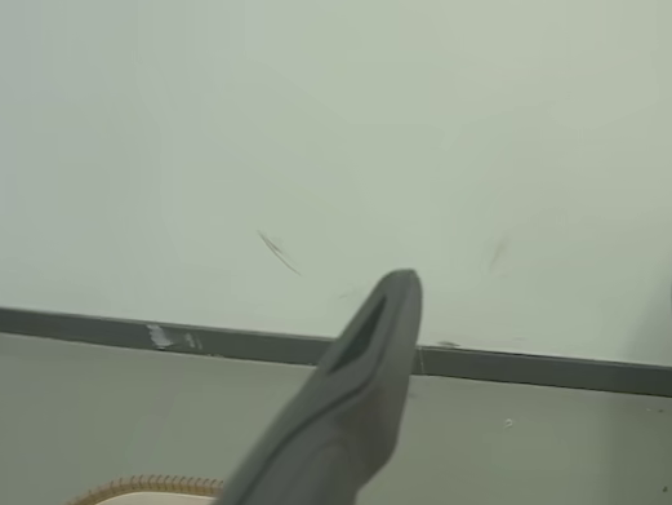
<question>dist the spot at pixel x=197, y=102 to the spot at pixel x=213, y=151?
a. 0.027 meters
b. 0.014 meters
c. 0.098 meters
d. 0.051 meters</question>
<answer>d. 0.051 meters</answer>
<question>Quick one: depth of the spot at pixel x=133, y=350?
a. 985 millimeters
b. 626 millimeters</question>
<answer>a. 985 millimeters</answer>
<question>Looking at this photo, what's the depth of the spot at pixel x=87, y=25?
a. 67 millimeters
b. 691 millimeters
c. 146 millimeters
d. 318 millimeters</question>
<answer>b. 691 millimeters</answer>
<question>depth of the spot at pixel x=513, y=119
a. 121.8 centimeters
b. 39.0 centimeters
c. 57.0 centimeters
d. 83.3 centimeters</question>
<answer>c. 57.0 centimeters</answer>
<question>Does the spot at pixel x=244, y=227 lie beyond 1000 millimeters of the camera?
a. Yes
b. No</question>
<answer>b. No</answer>
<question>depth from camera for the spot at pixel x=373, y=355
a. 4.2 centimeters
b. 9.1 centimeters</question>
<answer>b. 9.1 centimeters</answer>
